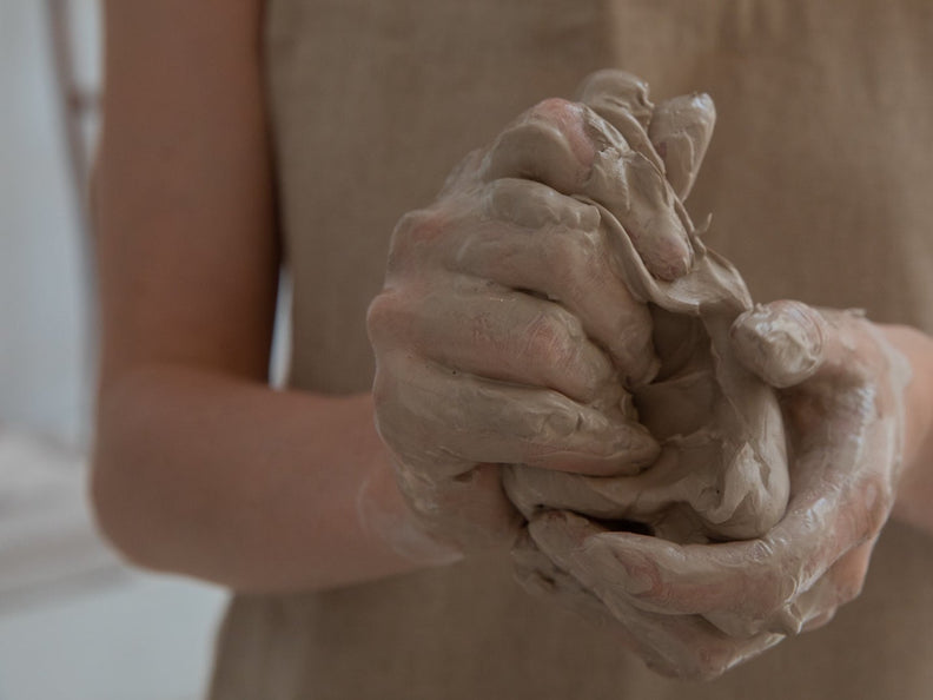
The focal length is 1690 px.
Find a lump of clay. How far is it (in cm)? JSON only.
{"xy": [689, 348], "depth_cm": 49.3}
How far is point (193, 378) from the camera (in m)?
0.60
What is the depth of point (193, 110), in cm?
61.5
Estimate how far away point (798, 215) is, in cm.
61.4
